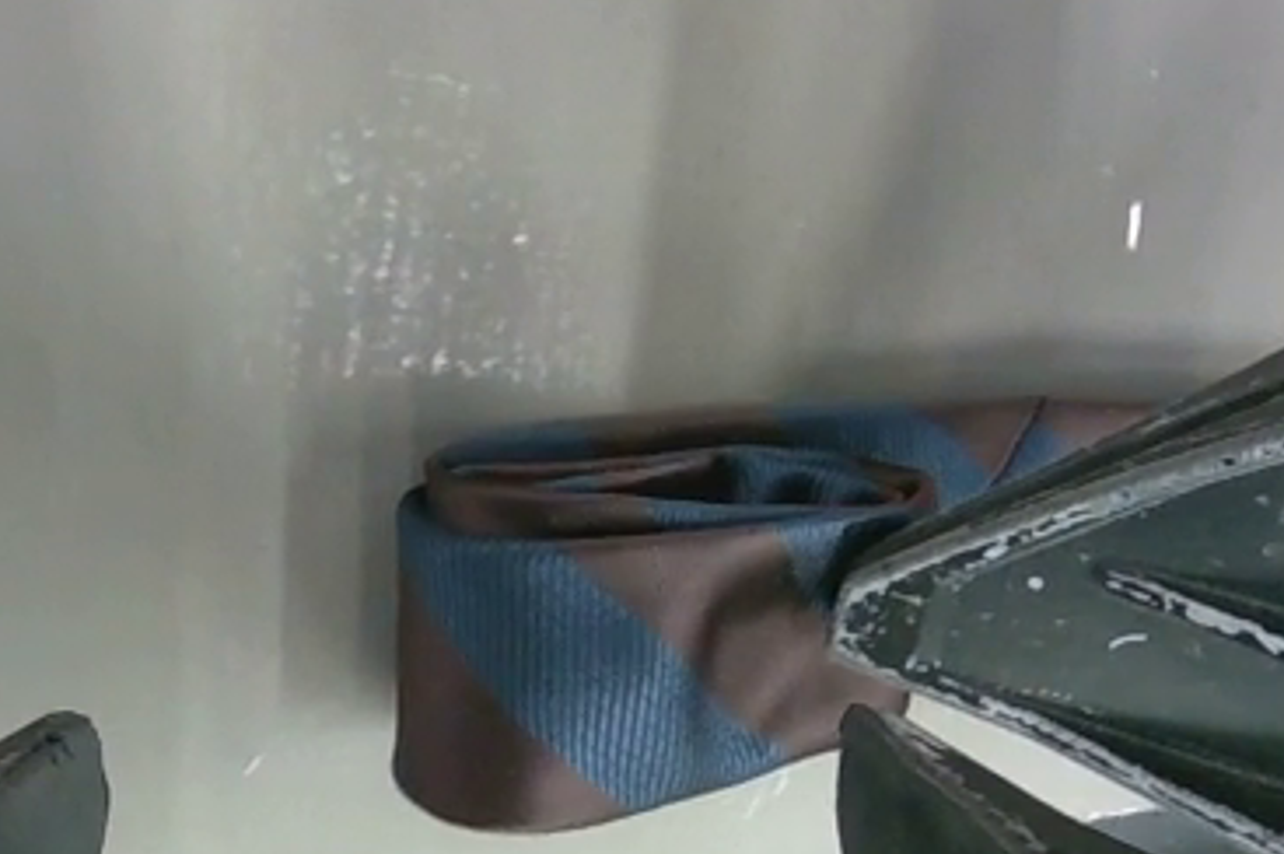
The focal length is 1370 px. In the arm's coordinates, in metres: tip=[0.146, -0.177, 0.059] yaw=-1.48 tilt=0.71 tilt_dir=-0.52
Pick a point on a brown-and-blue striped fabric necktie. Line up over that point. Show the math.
Brown-and-blue striped fabric necktie: at (621, 582)
Spot straight below the gripper: (308, 607)
Offset right in the picture ≈ 0.027 m
Offset up in the picture ≈ 0.011 m
Picture right, in the arm's axes = (cos(yaw), sin(yaw)) = (cos(-1.48), sin(-1.48)) = (0.091, -0.996)
Picture up, in the arm's axes = (-sin(yaw), cos(yaw)) = (0.996, 0.091)
Move = offset right × picture right + offset up × picture up = 0.027 × (0.091, -0.996) + 0.011 × (0.996, 0.091) = (0.013, -0.026) m
New position = tip + move = (0.146, -0.177) + (0.013, -0.026) = (0.159, -0.203) m
Length of the move = √(0.013² + (-0.026)²) = 0.029 m
Lined up before the move (within 0.02 m)? 0.029 ≥ 0.02, so no
